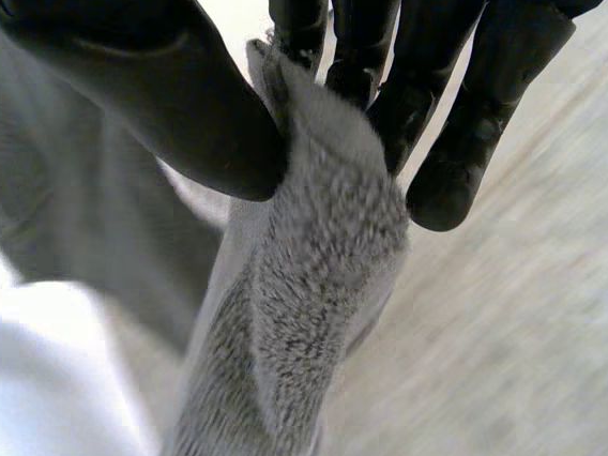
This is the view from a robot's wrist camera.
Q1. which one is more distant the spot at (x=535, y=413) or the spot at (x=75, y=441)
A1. The spot at (x=75, y=441)

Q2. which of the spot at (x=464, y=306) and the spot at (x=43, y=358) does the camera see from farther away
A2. The spot at (x=43, y=358)

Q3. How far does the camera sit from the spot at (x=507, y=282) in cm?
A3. Around 54.2 centimeters

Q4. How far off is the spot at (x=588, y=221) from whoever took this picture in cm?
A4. Around 53.1 centimeters

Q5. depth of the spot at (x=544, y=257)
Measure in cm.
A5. Around 53.6 centimeters

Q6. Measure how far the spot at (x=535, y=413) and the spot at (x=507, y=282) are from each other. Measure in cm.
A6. Around 15.8 centimeters

